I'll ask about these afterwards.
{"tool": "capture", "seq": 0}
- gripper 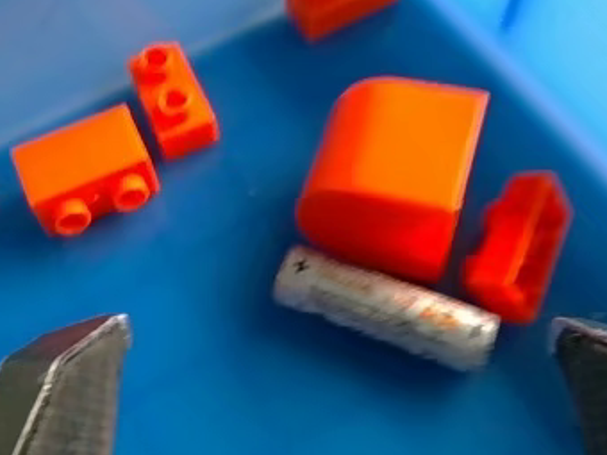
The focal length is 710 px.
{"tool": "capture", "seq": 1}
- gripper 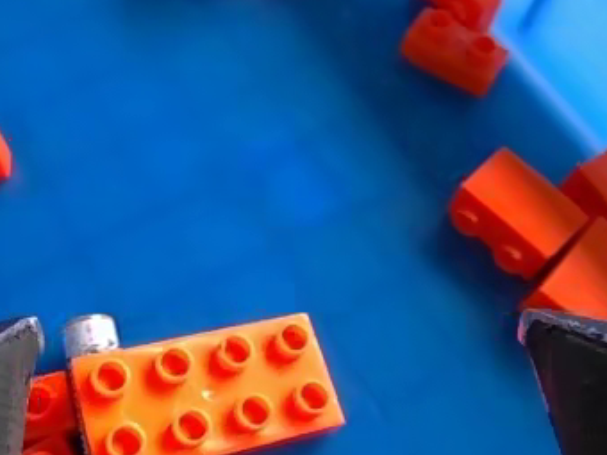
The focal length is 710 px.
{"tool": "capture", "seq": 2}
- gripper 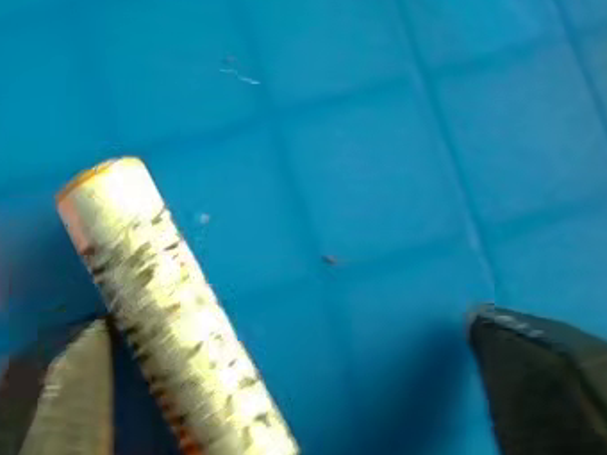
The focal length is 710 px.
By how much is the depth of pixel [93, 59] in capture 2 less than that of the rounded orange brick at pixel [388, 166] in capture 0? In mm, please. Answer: 51 millimeters
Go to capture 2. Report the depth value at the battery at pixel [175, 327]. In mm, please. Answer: 92 millimeters
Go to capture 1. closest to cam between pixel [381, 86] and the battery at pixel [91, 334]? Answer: the battery at pixel [91, 334]
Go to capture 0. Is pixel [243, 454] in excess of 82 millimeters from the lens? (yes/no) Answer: yes
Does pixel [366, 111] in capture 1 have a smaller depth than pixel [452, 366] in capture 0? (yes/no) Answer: no
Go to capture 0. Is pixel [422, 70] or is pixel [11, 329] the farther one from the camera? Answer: pixel [422, 70]
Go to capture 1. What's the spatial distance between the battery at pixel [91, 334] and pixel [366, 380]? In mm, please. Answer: 70 millimeters
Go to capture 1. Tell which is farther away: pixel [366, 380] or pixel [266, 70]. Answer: pixel [266, 70]
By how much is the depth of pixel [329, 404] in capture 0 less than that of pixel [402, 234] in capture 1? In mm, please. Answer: 41 millimeters
